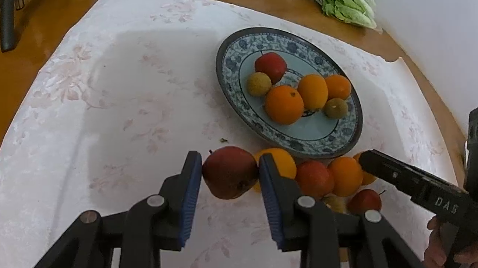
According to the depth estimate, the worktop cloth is 18 centimeters from the camera.
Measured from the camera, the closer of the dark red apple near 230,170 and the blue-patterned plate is the dark red apple.
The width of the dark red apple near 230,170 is 3 centimeters.
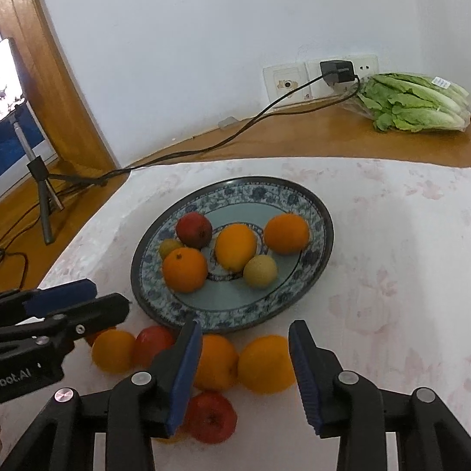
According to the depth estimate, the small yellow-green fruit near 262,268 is 18 centimeters from the camera.
